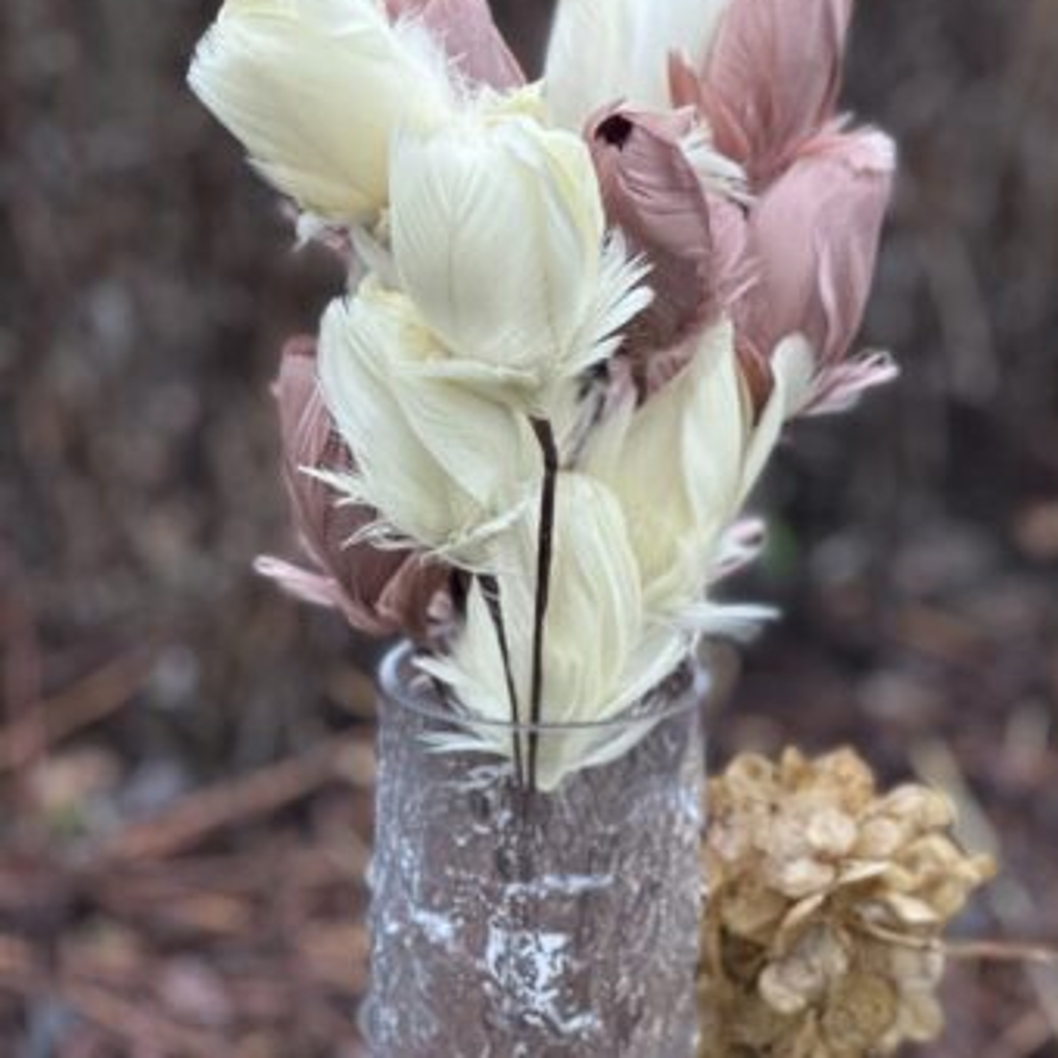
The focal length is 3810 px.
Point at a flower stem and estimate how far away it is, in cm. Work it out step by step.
Location: (543, 583)
Opposite edges: (533, 791), (549, 424)
Size in pixels = √((549 - 533)² + (791 - 424)²) = 367 px
Physical size ≈ 10.6 cm
Depth = focal length · physical size / size in pixels = 3810 · 10.6 / 367 = 110.0 cm
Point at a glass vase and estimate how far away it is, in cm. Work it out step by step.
Location: (533, 885)
Opposite edges: (406, 645), (574, 1056)
Size in pixels = √((574 - 406)² + (1056 - 645)²) = 444 px
Physical size ≈ 13.5 cm
Depth = focal length · physical size / size in pixels = 3810 · 13.5 / 444 = 115.8 cm
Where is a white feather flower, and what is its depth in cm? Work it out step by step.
Location: (574, 636)
Opposite edges: (543, 785), (589, 477)
Size in pixels = √((589 - 543)² + (785 - 477)²) = 311 px
Physical size ≈ 9.3 cm
Depth = focal length · physical size / size in pixels = 3810 · 9.3 / 311 = 113.9 cm
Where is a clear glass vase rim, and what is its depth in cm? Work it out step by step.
Location: (449, 711)
Opposite edges: (384, 692), (695, 707)
Size in pixels = √((695 - 384)² + (707 - 692)²) = 311 px
Physical size ≈ 9.6 cm
Depth = focal length · physical size / size in pixels = 3810 · 9.6 / 311 = 117.6 cm
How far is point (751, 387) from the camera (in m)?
1.17
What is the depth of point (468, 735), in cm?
114.4
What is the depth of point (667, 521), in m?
1.15
